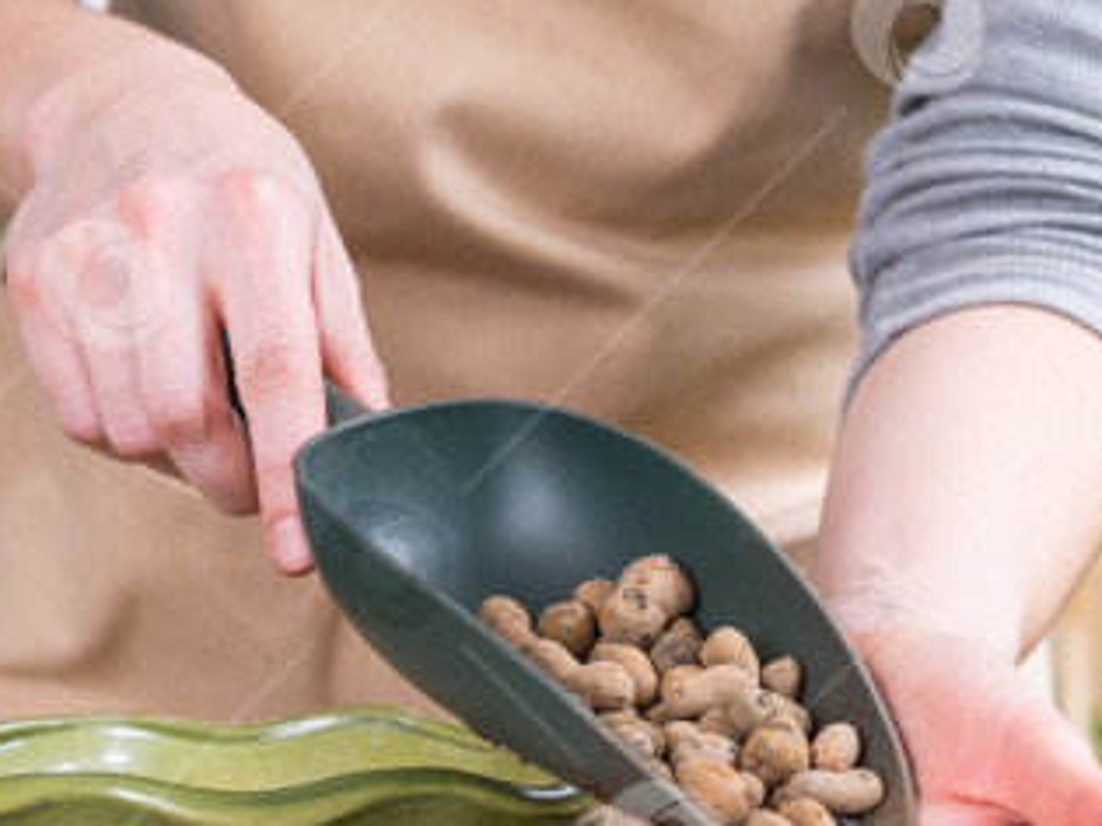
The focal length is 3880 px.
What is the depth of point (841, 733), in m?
0.981
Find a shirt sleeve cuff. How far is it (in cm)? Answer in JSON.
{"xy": [1044, 285], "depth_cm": 117.4}
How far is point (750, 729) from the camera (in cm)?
97.5
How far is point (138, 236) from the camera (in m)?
0.996
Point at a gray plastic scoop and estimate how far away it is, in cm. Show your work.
Location: (537, 544)
Edges: (229, 383), (907, 796)
Apparent size = √((907 − 229)² + (796 − 383)²) = 794 px
Actual size ≈ 20.5 cm
Distance from the camera = focal length × actual size ÷ apparent size = 3880 × 20.5 ÷ 794 = 100.2 cm
